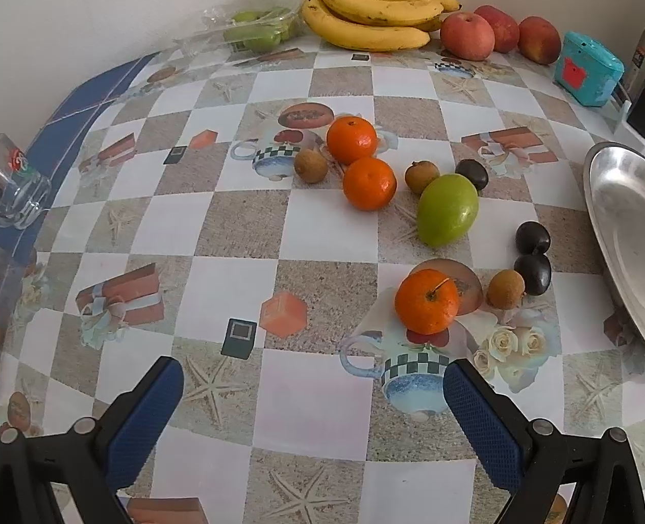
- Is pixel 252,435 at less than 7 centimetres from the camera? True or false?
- False.
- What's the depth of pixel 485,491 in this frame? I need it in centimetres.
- Its depth is about 13 centimetres.
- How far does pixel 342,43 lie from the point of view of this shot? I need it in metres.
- The depth is 0.32 metres.
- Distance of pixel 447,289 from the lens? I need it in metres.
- Around 0.16 metres.
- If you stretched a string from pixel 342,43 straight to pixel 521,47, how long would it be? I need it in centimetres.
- It comes to 28 centimetres.
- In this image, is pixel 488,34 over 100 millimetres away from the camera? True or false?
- True.
